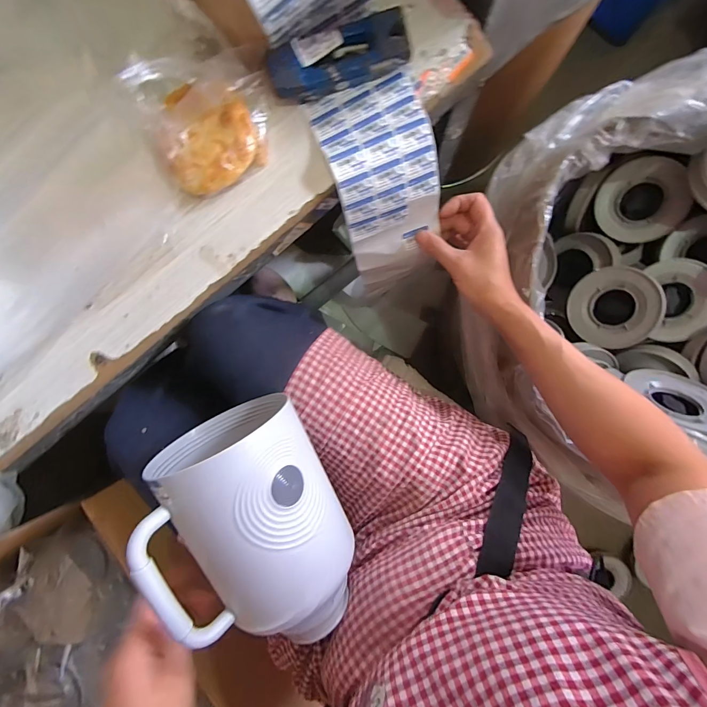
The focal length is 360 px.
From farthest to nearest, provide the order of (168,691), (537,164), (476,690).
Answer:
1. (537,164)
2. (168,691)
3. (476,690)

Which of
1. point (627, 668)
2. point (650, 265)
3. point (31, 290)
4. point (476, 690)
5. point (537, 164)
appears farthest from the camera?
point (650, 265)

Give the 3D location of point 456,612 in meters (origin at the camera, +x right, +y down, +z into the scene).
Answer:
(0.080, 0.202, 0.283)

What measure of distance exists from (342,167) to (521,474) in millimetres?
382

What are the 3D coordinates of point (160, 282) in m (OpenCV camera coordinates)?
(-0.205, -0.076, 0.385)

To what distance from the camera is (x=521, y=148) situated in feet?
1.71

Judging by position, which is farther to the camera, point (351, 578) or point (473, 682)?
point (351, 578)

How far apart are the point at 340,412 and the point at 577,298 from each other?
0.51 meters

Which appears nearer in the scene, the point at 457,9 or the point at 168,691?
the point at 168,691

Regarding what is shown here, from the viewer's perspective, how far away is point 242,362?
40.3cm

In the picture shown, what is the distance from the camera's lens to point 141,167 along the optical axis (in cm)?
36.9

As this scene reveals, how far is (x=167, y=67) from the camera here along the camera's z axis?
0.28 meters

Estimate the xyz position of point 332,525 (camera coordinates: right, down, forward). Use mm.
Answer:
(-19, 160, 336)

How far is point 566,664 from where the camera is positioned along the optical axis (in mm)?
218

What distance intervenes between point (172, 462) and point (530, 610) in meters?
0.30

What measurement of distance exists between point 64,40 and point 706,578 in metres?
0.69

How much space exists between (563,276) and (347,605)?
2.179 ft

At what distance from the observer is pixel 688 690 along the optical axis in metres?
0.19

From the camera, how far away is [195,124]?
0.34 m

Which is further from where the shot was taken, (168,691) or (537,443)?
(537,443)

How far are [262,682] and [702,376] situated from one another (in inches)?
32.33

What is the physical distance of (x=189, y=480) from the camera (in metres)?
0.27

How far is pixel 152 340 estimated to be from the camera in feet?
1.30
